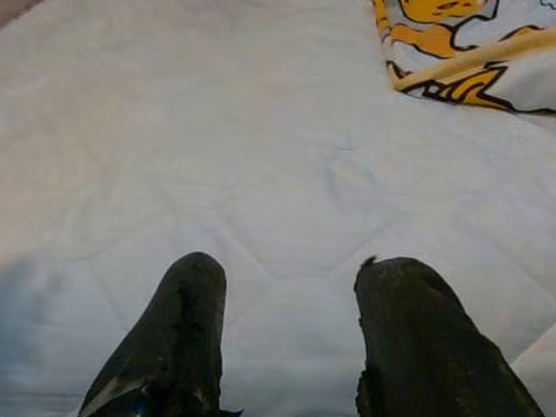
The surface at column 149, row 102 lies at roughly 57.9 cm from the camera.
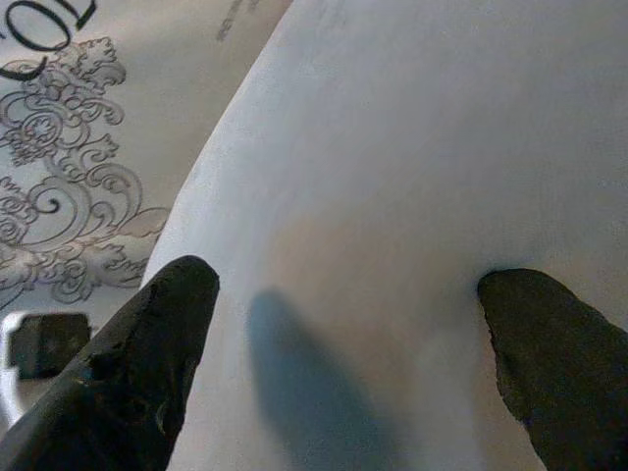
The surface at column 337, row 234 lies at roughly 13.0 cm from the camera.
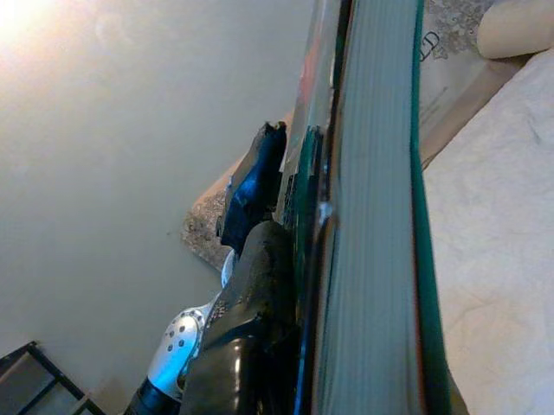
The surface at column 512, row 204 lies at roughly 62.2 cm from the camera.
